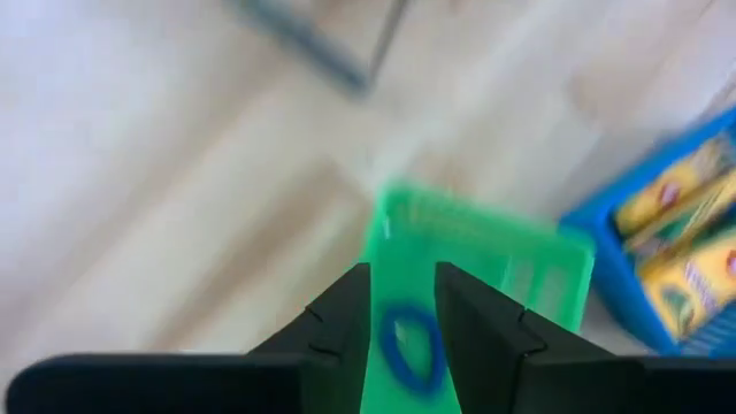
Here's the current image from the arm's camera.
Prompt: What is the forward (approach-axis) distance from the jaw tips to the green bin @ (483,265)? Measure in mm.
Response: 104 mm

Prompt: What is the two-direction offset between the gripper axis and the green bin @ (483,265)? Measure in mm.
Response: 57 mm to the right; 53 mm down

